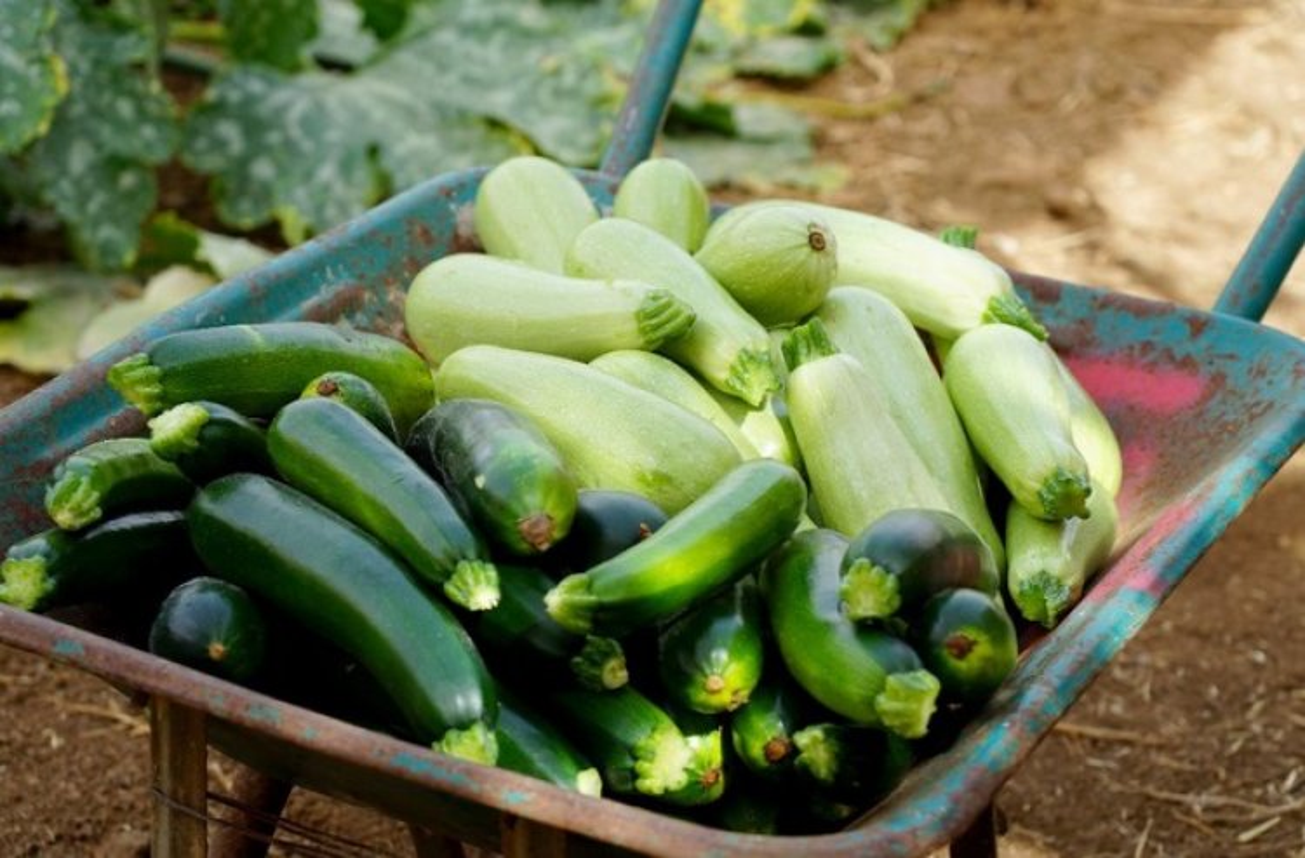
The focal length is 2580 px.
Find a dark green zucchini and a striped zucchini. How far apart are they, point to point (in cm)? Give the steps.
Dark green zucchini: pixel (268, 368), depth ≈ 147.9 cm
Striped zucchini: pixel (599, 423), depth ≈ 146.5 cm
Gap in the image plane ≈ 19.3 cm
Depth gap = 147.9 - 146.5 = 1.4 cm
Distance = sqrt(gap in the image plane^2 + depth gap^2) = sqrt(19.3^2 + 1.4^2) = 19.4 cm
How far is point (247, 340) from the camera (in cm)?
148.0
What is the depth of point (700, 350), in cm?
157.9
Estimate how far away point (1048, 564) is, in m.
1.484
